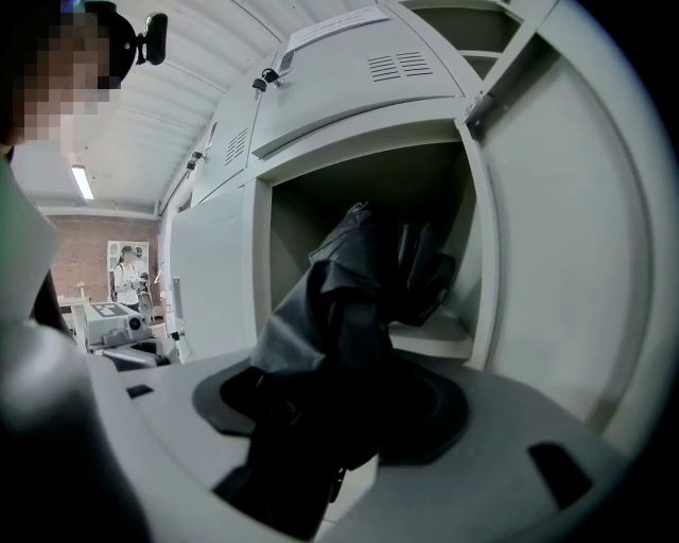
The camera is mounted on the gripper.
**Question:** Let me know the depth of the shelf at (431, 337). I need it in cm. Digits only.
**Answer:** 16.0

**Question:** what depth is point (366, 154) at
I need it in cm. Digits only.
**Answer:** 15.3

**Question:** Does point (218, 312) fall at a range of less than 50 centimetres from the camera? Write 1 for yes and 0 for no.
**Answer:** 1

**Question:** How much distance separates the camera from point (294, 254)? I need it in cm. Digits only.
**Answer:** 31.0

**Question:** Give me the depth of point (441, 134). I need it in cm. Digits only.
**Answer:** 11.0

